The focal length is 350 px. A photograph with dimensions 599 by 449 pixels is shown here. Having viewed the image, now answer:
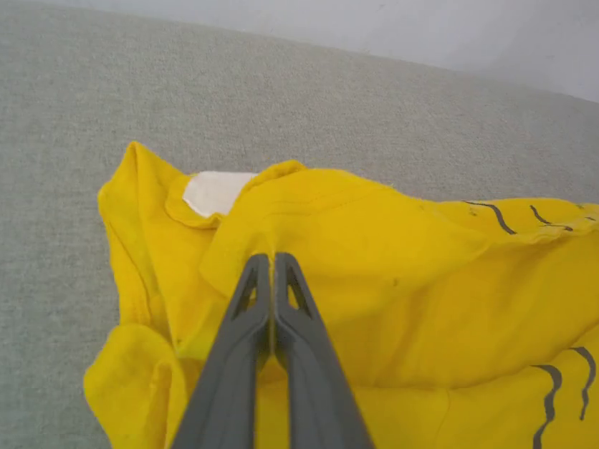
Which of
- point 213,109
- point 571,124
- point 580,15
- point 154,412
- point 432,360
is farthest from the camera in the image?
point 580,15

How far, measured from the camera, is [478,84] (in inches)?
15.45

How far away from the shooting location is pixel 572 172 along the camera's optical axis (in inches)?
13.12

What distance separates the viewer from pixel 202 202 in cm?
15.8

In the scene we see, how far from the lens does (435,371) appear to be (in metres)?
0.175

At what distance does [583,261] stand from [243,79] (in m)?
0.275

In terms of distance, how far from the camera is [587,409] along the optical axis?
0.609ft

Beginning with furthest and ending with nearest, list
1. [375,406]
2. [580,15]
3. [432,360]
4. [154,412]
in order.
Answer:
1. [580,15]
2. [432,360]
3. [375,406]
4. [154,412]

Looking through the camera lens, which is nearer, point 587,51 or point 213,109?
point 213,109

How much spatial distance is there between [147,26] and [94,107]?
0.384ft

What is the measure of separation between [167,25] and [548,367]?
359 millimetres

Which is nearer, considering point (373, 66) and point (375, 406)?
point (375, 406)

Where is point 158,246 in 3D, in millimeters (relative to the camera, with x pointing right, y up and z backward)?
(-58, -9, -141)

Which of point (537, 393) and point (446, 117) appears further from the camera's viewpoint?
point (446, 117)

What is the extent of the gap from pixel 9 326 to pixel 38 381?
0.084ft

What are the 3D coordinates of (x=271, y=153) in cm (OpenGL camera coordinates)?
(-1.7, 4.5, -22.2)

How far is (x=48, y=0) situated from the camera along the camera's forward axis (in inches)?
14.88

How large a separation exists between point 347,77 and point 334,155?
0.109 meters

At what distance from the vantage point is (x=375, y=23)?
1.554ft

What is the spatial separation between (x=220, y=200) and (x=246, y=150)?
0.065 meters

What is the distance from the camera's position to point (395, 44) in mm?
504

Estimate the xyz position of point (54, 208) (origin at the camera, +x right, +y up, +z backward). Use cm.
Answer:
(-11.6, 0.8, -16.0)

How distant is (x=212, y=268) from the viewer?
13.2 centimetres
